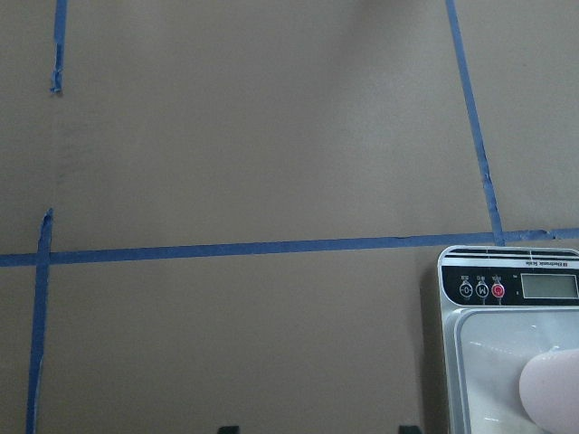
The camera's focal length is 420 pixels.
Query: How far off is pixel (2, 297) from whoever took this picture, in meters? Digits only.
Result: 0.329
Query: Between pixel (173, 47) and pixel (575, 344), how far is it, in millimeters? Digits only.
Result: 442
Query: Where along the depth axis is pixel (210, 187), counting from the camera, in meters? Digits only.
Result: 0.373
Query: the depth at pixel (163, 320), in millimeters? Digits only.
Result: 340
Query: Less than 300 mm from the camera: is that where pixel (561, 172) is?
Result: no
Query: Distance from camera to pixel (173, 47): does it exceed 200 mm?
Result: yes
